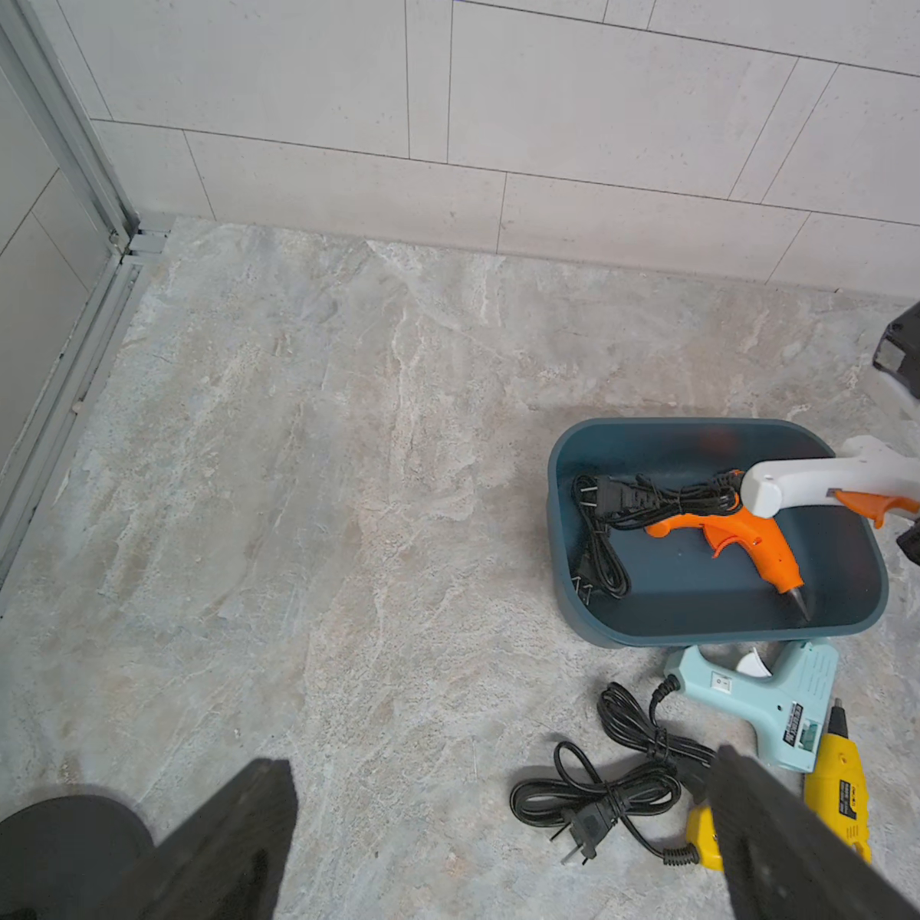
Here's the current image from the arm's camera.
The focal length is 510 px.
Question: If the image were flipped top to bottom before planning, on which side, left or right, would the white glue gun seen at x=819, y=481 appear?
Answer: right

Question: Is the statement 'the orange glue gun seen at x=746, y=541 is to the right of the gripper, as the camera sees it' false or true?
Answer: true

